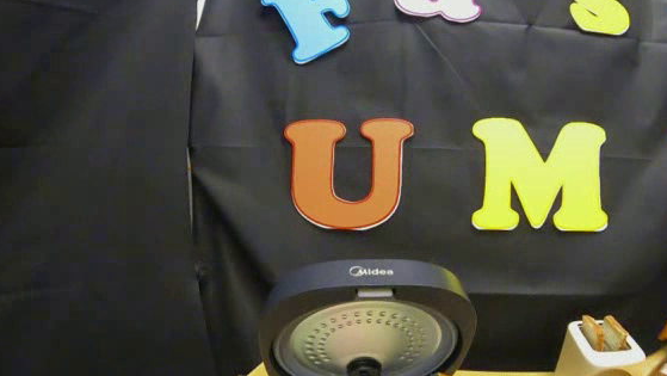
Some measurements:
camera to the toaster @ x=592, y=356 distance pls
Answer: 0.442 metres
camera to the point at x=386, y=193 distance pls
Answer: 0.862 metres
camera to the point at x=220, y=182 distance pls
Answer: 0.925 metres
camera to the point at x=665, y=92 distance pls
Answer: 0.646 metres
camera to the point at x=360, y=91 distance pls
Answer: 0.883 metres
